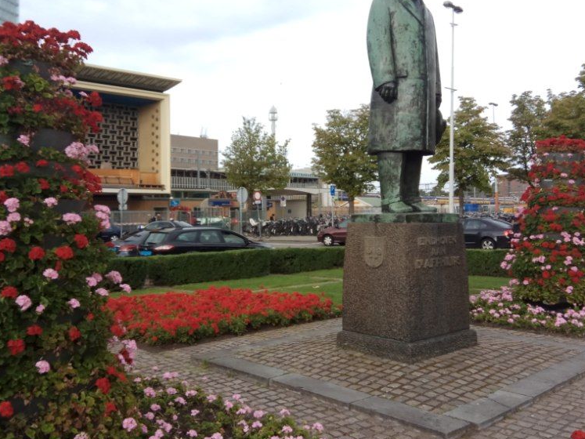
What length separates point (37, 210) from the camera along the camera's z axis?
3.16 m

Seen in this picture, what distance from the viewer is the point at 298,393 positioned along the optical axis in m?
5.22

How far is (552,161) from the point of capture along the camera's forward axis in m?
9.58

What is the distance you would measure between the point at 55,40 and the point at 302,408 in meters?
3.38

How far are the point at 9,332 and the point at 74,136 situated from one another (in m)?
1.21

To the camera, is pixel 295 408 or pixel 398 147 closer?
pixel 295 408

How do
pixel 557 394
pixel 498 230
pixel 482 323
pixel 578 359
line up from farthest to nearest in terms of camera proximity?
1. pixel 498 230
2. pixel 482 323
3. pixel 578 359
4. pixel 557 394

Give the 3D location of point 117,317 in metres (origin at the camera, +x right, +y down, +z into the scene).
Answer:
(-1.20, 0.67, 3.96)

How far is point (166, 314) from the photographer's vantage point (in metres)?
8.55

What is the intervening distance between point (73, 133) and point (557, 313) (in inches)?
298

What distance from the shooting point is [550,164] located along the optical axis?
9.57 meters

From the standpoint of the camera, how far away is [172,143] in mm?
79152

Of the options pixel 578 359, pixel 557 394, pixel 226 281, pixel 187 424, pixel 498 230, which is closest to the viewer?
pixel 187 424

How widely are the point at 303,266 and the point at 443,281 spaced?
11.0 metres

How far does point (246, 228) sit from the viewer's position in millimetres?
46118

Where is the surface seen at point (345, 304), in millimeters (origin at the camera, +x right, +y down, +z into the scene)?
(595, 947, 6475)

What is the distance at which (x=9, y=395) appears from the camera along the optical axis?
2939 mm

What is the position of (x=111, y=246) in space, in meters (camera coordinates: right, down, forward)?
(-1.14, 0.17, 3.61)

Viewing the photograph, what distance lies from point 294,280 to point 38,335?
11811 mm

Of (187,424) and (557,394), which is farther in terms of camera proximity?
(557,394)

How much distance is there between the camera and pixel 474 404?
4.75 m

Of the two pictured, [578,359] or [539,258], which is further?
[539,258]

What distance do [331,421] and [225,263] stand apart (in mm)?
10462
